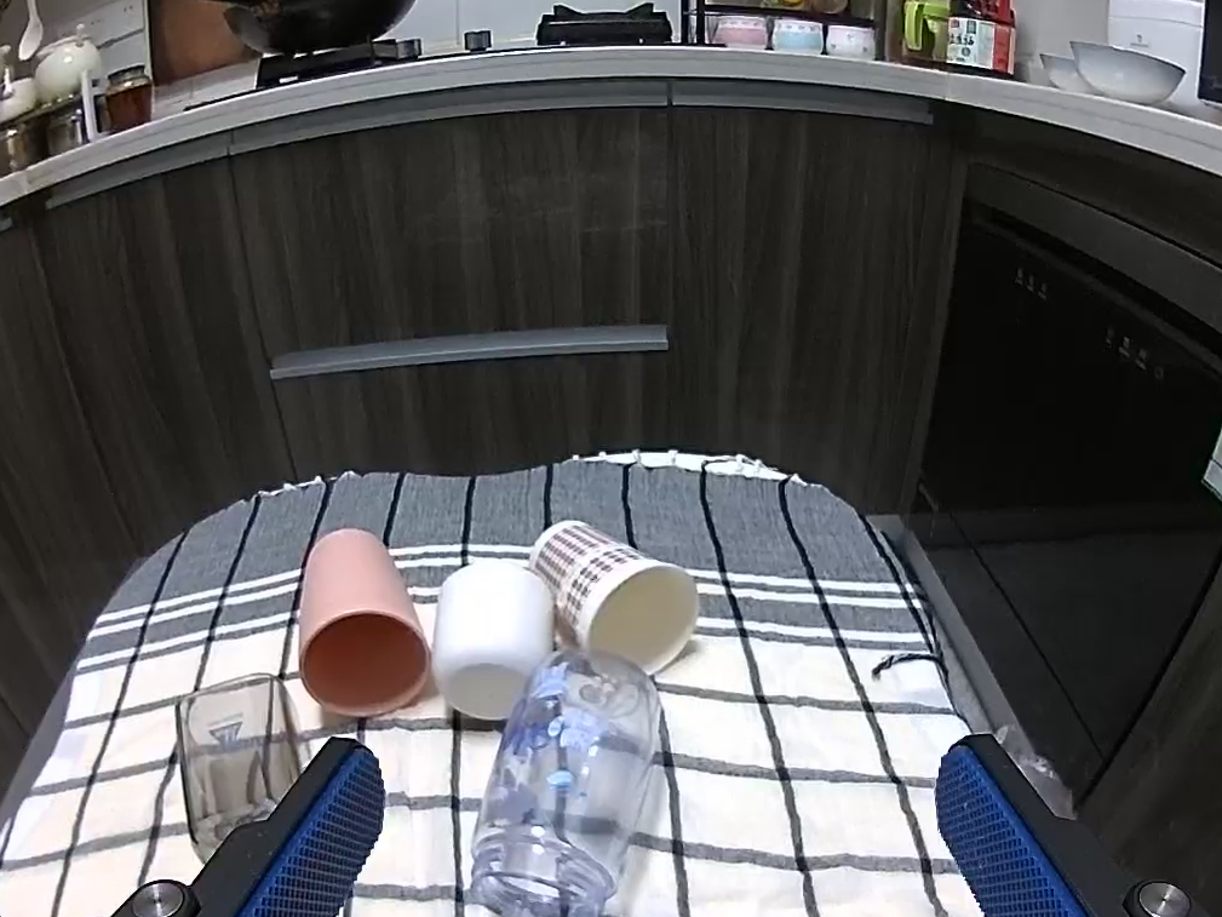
Operator: If the pink cup seen at (x=361, y=645) were shoved to the left across the picture, would it head toward the middle or the edge?
Robot: The edge.
Operator: Splitting the image down the middle and listing items per half, on which half's list, right or left, does the pink cup seen at (x=361, y=645) appear?
Robot: Left.
